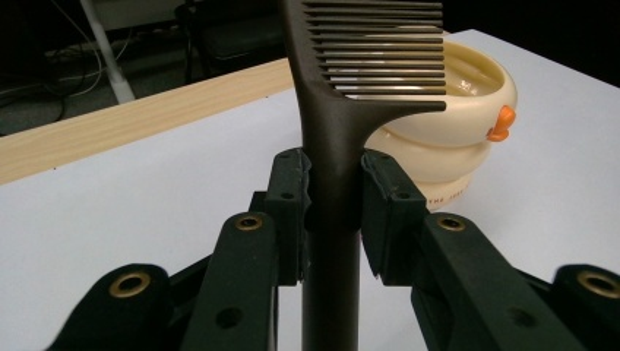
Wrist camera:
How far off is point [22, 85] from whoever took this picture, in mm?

1338 mm

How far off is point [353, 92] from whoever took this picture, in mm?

107 mm

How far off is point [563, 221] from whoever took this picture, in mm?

249 mm

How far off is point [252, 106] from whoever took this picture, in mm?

330 mm

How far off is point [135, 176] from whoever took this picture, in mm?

250 mm

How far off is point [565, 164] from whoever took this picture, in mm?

298 mm

